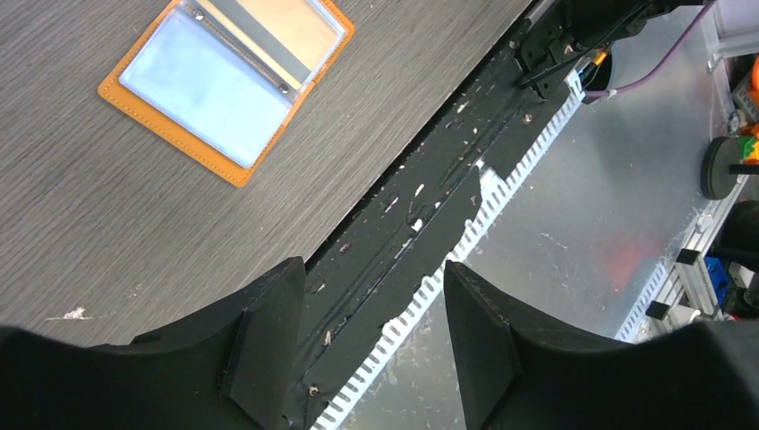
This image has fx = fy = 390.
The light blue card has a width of 0.061 m.
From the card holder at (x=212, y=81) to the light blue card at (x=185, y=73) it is 0.017 m.
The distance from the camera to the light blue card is 0.252 m.
